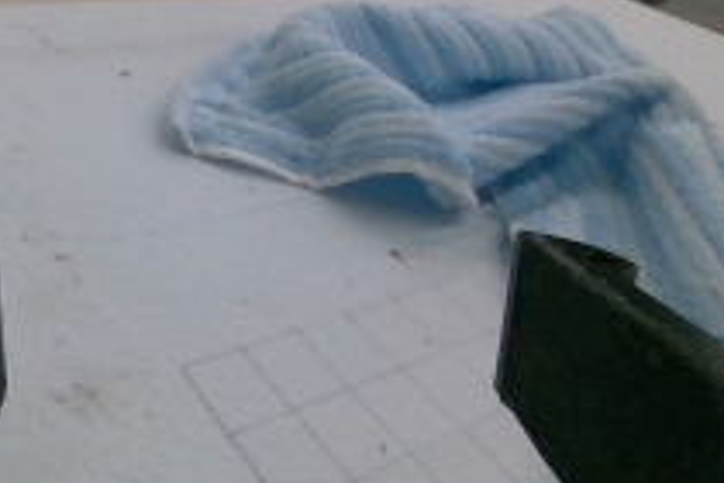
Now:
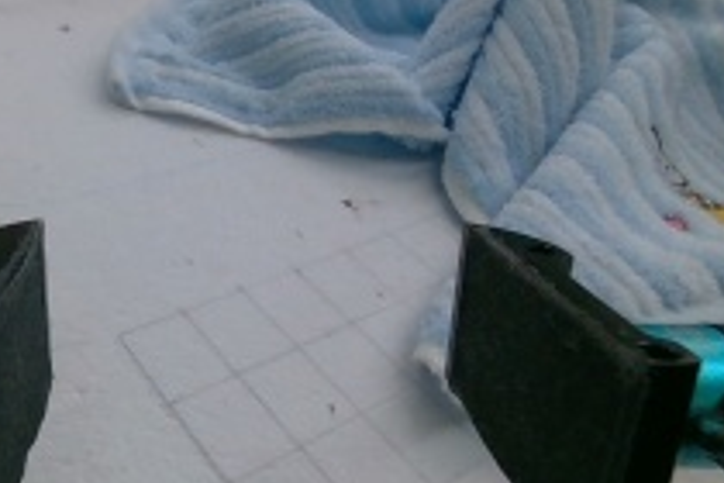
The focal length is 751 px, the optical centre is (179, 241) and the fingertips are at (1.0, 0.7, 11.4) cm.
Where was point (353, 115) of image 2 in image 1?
[386, 156]
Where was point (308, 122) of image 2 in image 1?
[349, 168]
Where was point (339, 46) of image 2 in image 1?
[379, 93]
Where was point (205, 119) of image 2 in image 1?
[258, 166]
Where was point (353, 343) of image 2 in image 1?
[402, 387]
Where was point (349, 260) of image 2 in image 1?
[397, 308]
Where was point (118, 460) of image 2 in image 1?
out of view
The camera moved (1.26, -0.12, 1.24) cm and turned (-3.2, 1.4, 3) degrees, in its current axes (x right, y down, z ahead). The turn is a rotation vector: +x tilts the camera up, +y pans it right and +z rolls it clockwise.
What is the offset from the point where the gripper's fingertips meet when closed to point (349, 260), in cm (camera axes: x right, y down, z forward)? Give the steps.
Same point in image 1: (397, 308)
Lens distortion: small
Corrected for the turn = (397, 308) rotated by (3.2, -1.4, -3) degrees = (379, 255)
Disparity in x = 379 - 349 = 30 px
Pixels from centre = 379 - 179 = 200 px
Depth = (focal length * move right - pixels from centre * move ahead) / disparity = (751 * 1.26 - 200 * 1.24) / 30 = (946.26 - 248) / 30 = 698.26 / 30 = 23.3 cm
Right of the camera = (x - centre x) * depth / focal length = (349 - 179) * 23.3 / 751 = 5.3 cm
Down from the camera = (y - centre y) * depth / focal length = (260 - 241) * 23.3 / 751 = 0.6 cm
Offset = (right, down, depth) - fingertips = (5.3, 0.6, 23.3) - (1.0, 0.7, 11.4) = (4.3, -0.1, 11.9) cm
Between the fingers? no
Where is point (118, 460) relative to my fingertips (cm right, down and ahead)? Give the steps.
Same point in image 1: out of view, so can't triangulate
Depth by eye ~ 16.0 cm
Right of the camera = (x - centre x) * depth / focal length = (118 - 179) * 16.0 / 751 = -1.3 cm
Down from the camera = (y - centre y) * depth / focal length = (460 - 241) * 16.0 / 751 = 4.7 cm
Offset = (right, down, depth) - fingertips = (-1.3, 4.7, 16.0) - (1.0, 0.7, 11.4) = (-2.3, 4.0, 4.6) cm
Between the fingers? no
